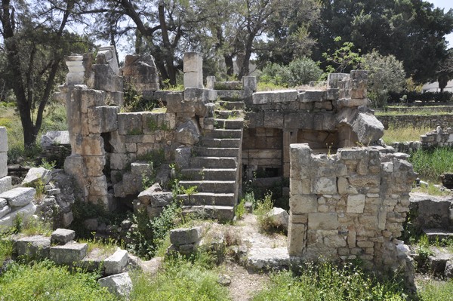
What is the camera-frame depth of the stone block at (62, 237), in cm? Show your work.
Edges: (50, 236), (75, 236)
Actual size across the view: about 38.6 cm
Size in pixels = 75 - 50 = 25 px
Focal length: about 360 px
Distance from the camera = focal length * actual size / size in pixels = 360 * 38.6 / 25 = 555.8 cm
